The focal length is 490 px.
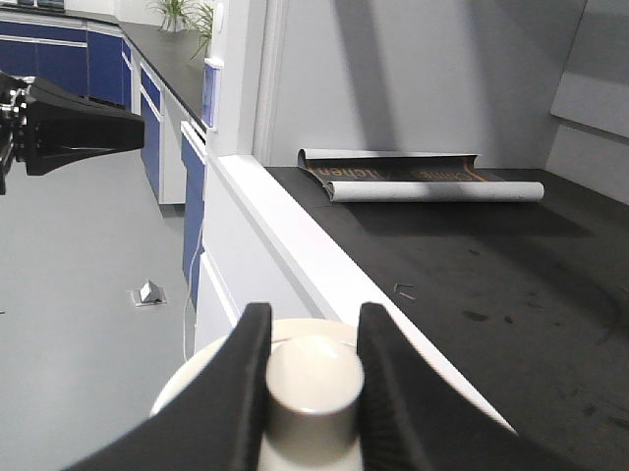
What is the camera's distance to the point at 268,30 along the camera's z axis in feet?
2.602

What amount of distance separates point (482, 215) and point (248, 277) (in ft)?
1.300

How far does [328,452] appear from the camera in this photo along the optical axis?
0.318 feet

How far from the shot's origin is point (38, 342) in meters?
1.585

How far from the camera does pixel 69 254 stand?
6.889 ft

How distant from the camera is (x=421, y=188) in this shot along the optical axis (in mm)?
796

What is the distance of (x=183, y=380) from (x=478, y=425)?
0.073m

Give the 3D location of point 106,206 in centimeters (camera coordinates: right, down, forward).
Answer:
(-110.6, -6.8, 258.4)

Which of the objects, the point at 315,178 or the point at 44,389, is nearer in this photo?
the point at 315,178

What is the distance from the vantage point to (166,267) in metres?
2.113

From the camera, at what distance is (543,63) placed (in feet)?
3.474

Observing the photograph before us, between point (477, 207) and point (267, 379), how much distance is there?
0.802m

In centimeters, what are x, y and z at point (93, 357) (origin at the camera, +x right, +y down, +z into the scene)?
(-70.3, 43.8, 155.2)

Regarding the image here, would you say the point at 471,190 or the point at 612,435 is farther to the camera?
the point at 471,190

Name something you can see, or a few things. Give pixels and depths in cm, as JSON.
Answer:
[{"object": "cream knob", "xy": [313, 379], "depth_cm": 10.0}, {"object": "roll", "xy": [432, 185], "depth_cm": 80.7}]

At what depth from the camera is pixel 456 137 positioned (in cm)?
104.3

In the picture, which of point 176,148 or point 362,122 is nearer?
point 362,122

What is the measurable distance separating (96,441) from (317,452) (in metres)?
1.413
